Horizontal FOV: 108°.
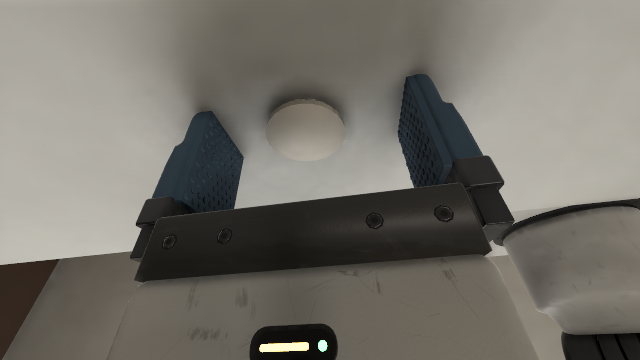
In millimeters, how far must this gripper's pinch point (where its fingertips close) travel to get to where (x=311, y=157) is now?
19

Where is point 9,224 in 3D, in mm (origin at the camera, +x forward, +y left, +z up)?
(213, 282, -40)

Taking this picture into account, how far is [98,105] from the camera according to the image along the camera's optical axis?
113 millimetres

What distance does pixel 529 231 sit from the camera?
39.3cm

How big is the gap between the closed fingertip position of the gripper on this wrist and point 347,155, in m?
0.04

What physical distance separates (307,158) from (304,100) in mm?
36

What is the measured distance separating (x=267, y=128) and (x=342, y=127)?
3.8 cm

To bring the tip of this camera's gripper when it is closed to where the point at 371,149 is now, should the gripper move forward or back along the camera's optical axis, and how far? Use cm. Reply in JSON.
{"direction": "forward", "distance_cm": 2.0}

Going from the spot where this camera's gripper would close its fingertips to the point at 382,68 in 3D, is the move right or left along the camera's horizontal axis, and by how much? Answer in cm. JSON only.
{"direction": "right", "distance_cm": 3.2}

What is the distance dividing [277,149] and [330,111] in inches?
1.47

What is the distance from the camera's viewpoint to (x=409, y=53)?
9.8 cm

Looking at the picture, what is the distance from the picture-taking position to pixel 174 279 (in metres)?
0.07

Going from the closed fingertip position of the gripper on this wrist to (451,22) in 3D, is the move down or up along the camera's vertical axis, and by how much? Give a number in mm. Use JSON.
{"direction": "up", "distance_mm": 29}

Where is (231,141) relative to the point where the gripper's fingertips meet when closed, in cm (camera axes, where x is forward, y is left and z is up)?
(0.5, 4.6, -0.9)

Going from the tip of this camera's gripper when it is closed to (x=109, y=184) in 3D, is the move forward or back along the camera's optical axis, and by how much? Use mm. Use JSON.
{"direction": "forward", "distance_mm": 40}

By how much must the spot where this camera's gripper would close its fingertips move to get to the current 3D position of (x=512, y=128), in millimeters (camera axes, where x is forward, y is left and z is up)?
(10, -117, -1)

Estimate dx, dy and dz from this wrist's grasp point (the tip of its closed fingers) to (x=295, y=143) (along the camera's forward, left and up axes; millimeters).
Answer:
(-4, 8, -12)

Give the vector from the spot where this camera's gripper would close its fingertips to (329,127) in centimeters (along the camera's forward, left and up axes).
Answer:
(-1.2, -0.9, -0.5)

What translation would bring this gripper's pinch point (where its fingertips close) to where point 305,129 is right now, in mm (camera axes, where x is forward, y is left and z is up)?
(-12, 3, -6)

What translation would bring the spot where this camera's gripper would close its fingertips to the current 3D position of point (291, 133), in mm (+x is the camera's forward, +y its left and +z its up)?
(-10, 10, -8)
